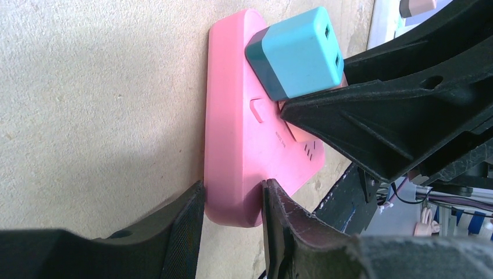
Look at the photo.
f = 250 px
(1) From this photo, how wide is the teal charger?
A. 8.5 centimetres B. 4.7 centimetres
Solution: B
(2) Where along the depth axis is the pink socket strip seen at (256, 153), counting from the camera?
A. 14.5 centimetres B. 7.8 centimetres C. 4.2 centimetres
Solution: A
